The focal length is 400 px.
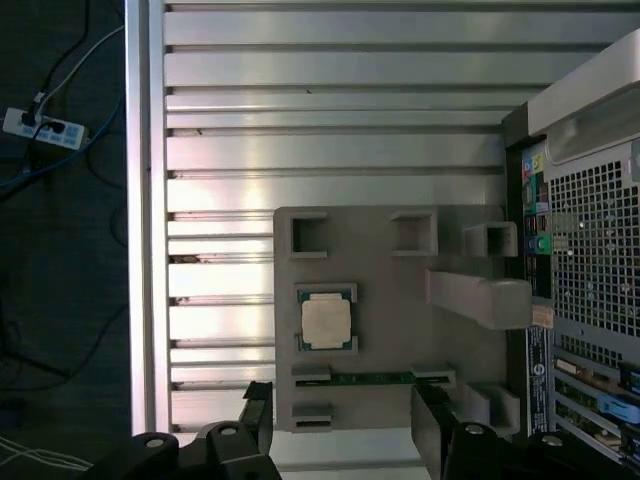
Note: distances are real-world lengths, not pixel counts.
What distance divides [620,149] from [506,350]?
0.202m

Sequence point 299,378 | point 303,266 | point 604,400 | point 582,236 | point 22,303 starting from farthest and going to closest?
point 22,303, point 303,266, point 299,378, point 582,236, point 604,400

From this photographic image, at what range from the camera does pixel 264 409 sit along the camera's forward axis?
12.7 centimetres

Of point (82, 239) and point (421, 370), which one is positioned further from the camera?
point (82, 239)

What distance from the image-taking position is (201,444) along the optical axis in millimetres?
105

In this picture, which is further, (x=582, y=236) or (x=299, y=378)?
(x=299, y=378)

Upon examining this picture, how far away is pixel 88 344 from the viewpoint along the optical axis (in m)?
1.164

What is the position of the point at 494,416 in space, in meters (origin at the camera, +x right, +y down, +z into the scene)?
(0.153, 0.151, 0.344)

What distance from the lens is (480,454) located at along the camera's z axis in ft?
0.309

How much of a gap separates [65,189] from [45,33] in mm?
472

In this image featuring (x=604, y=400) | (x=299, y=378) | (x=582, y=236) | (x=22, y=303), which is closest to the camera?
(x=604, y=400)

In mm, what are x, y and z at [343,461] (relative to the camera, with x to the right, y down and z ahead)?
(22, 205, 371)

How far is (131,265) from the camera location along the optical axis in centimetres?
36.5

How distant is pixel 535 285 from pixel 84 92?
1309mm

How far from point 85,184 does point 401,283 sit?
1.126 metres

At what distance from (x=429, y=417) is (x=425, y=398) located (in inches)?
0.40

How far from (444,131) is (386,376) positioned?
237mm

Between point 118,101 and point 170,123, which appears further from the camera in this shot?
point 118,101

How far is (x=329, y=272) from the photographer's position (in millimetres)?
365

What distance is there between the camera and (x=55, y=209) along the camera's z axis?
1.158 meters

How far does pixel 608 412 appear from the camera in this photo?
0.830ft

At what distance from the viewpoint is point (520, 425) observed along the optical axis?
0.363 metres

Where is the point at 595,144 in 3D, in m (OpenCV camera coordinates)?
(0.189, -0.069, 0.269)
